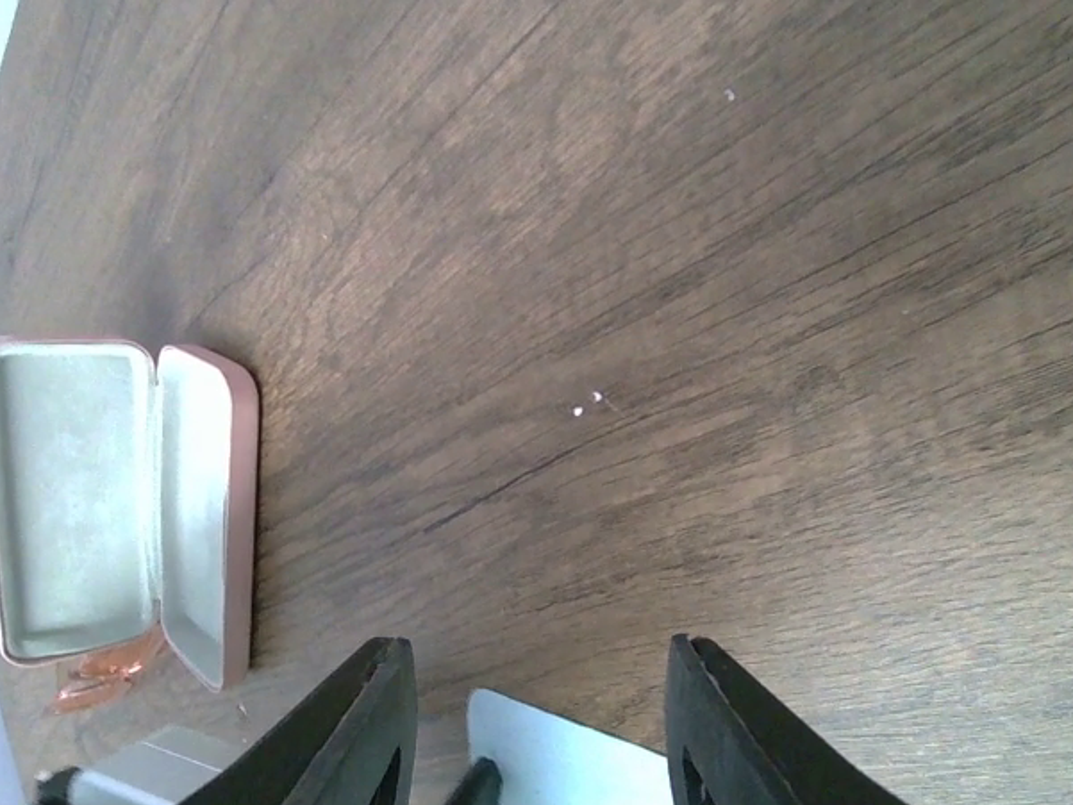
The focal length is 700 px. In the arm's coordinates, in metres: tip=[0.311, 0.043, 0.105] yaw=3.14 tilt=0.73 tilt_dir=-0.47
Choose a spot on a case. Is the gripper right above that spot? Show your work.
Case: pixel (116, 456)
Spot straight below the gripper: (783, 529)
Gap right in the picture ≈ -0.317 m
Gap up in the picture ≈ -0.013 m, ignoring height (the point only appears above the landing spot because of the viewpoint)
Picture right, in the arm's axes = (cos(yaw), sin(yaw)) = (cos(3.14), sin(3.14)) = (-1.000, 0.002)
Picture up, in the arm's axes = (-sin(yaw), cos(yaw)) = (-0.002, -1.000)
Move = gap right × picture right + gap up × picture up = -0.317 × (-1.000, 0.002) + (-0.013) × (-0.002, -1.000) = (0.317, 0.012) m
Target = tip + move = (0.311, 0.043) + (0.317, 0.012) = (0.628, 0.055) m
Distance to move = √(0.317² + 0.012²) = 0.317 m
Lined up (within 0.02 m)? 0.317 ≥ 0.02, so no
